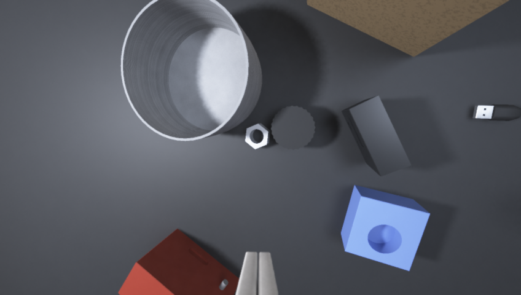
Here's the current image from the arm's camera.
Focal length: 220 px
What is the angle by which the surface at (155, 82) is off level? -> 86 degrees.
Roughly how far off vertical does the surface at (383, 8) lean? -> 0 degrees.
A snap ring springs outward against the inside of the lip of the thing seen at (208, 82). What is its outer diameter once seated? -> 5in.
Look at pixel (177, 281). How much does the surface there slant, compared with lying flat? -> 90 degrees.
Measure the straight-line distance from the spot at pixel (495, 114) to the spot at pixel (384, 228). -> 6in.
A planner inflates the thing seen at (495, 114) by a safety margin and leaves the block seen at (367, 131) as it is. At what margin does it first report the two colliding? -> 3in.
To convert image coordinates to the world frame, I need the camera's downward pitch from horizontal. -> 74 degrees.
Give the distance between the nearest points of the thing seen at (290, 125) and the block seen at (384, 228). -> 3in.
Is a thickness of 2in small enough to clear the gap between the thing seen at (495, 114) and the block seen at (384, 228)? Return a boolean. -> True
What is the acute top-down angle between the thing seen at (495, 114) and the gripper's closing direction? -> 1 degree.
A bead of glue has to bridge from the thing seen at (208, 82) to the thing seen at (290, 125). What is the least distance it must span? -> 1in.
